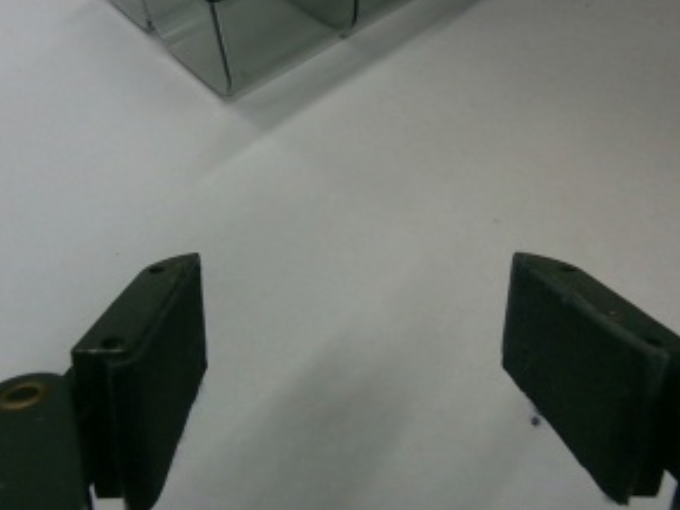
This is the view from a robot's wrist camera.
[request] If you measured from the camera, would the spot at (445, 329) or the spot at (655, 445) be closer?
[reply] The spot at (655, 445)
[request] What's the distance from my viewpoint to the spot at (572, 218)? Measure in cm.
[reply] Approx. 16.5 cm
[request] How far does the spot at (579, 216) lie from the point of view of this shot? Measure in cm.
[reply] Approx. 16.6 cm
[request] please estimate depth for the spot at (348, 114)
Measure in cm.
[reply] Approx. 19.4 cm
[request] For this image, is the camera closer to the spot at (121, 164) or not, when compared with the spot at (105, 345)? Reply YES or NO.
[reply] NO
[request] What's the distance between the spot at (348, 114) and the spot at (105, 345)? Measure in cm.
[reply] Approx. 14.7 cm
